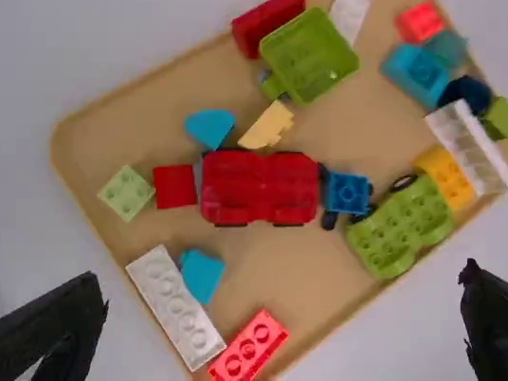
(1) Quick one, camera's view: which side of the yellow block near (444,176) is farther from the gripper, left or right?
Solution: right
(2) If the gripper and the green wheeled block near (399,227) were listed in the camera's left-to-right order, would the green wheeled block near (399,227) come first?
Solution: no
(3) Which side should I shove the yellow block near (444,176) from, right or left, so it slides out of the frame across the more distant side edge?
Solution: right
